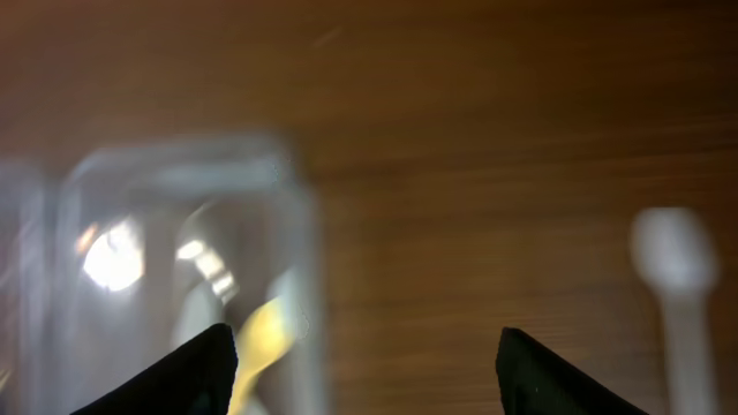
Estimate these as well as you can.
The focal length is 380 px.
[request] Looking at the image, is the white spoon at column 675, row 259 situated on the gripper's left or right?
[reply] right
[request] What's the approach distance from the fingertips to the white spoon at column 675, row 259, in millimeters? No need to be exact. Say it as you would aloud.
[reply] one hundred sixty millimetres
